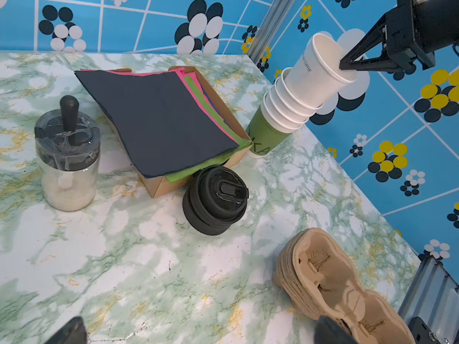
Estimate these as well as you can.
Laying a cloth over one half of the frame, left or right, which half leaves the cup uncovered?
left
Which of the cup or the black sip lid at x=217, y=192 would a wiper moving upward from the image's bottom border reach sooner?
the black sip lid
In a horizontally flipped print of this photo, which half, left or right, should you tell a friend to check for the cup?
left
